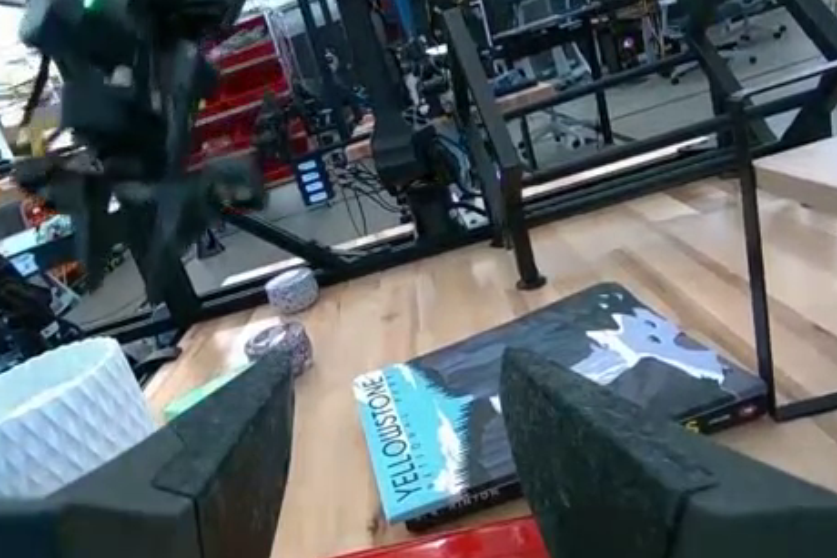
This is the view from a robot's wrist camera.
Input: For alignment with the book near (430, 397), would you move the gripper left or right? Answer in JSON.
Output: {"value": "right"}
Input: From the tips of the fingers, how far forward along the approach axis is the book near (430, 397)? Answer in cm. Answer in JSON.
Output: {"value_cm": 25.4}
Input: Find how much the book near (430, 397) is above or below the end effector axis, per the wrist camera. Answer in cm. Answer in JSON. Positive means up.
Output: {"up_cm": -16.4}
